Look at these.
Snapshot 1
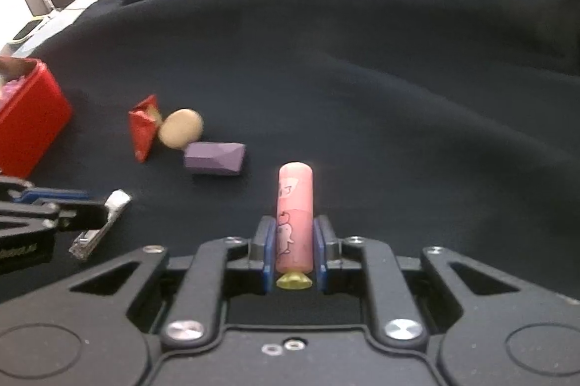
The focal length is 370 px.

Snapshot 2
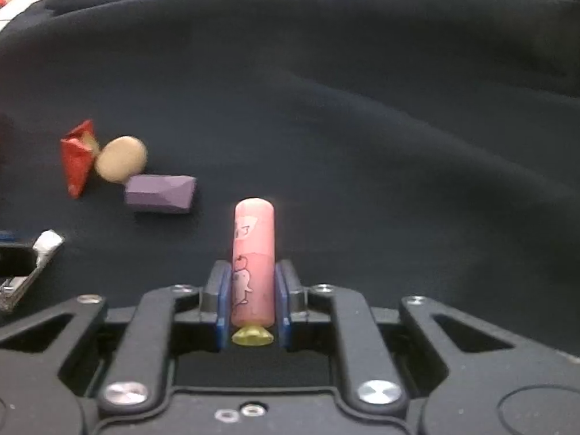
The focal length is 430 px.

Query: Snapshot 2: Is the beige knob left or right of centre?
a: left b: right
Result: a
